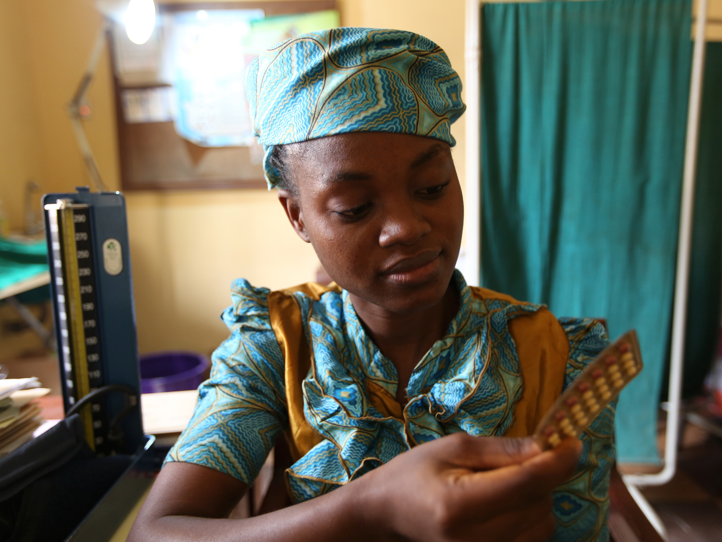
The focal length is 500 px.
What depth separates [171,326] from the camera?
2.76 metres

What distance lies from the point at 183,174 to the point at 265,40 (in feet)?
2.56

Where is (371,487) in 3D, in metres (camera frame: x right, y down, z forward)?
(0.01, 0.20, 0.47)

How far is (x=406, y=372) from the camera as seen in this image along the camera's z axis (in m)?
0.76

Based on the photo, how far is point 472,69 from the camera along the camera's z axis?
157 cm

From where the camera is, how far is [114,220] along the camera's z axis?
31.8 inches

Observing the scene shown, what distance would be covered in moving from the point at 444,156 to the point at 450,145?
46mm

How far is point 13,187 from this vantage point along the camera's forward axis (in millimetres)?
2414

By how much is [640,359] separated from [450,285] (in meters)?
0.36

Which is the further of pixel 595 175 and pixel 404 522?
pixel 595 175

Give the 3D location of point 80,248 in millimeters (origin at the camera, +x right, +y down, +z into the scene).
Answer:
(-438, -36, 793)

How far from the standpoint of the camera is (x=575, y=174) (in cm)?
164

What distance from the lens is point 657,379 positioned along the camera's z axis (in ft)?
5.75

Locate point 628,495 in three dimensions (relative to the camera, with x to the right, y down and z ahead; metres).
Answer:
(0.45, 0.38, 0.83)

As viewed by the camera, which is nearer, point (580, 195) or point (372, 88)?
point (372, 88)

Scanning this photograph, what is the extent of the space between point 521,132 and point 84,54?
221 centimetres

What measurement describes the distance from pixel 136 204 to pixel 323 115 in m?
2.30

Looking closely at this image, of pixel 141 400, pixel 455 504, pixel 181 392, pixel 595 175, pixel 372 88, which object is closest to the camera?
pixel 455 504

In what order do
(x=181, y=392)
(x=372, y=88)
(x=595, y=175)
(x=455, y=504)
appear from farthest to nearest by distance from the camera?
(x=595, y=175) → (x=181, y=392) → (x=372, y=88) → (x=455, y=504)

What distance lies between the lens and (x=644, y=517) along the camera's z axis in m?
0.77

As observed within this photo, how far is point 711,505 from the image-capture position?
173 cm

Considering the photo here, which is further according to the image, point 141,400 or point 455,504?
point 141,400

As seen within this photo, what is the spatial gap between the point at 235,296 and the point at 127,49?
224cm
